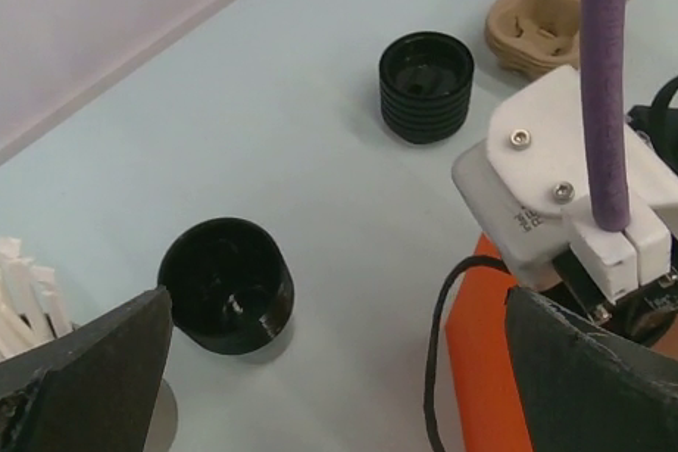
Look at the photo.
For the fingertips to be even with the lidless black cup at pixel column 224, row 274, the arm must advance 18.7 centimetres.
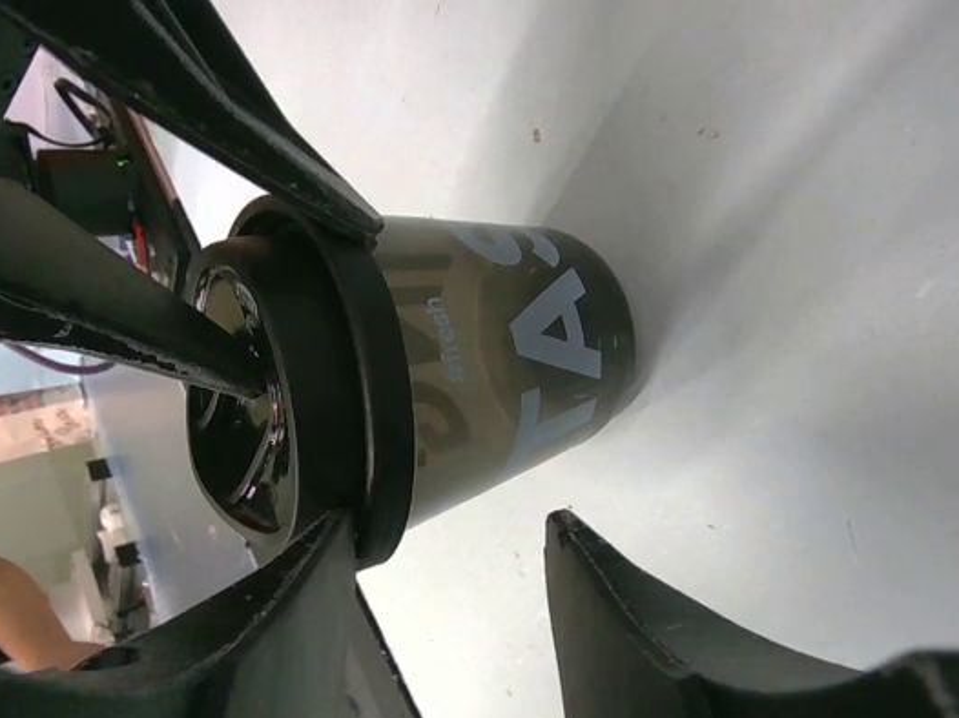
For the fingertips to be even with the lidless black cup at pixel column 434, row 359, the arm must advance 2.5 centimetres.
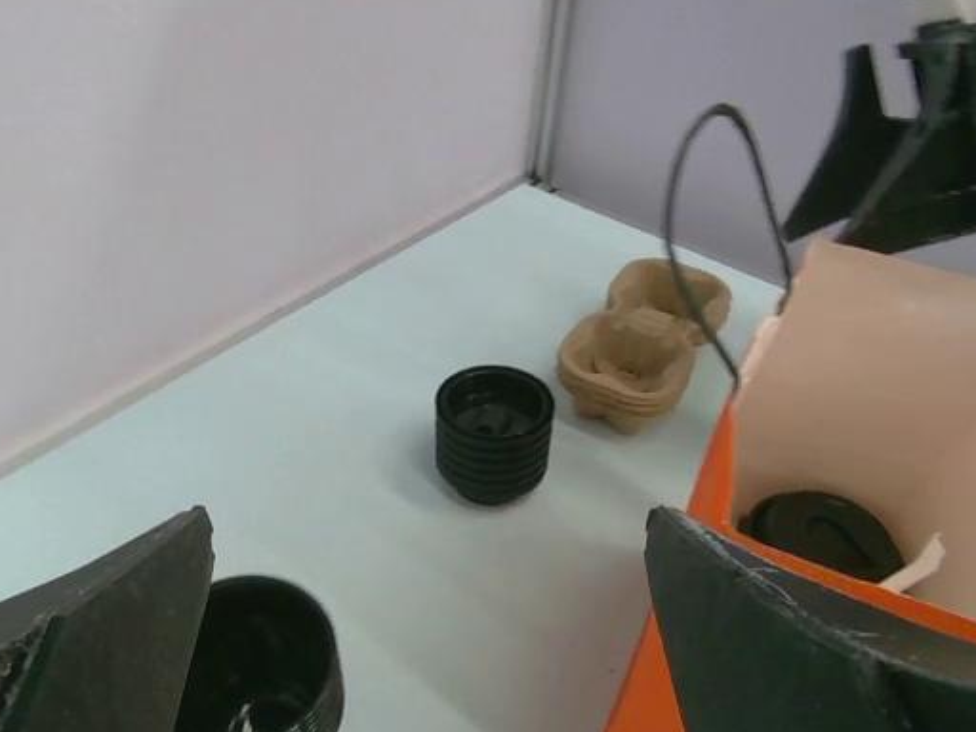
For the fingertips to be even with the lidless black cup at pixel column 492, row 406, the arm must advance 30.8 centimetres.
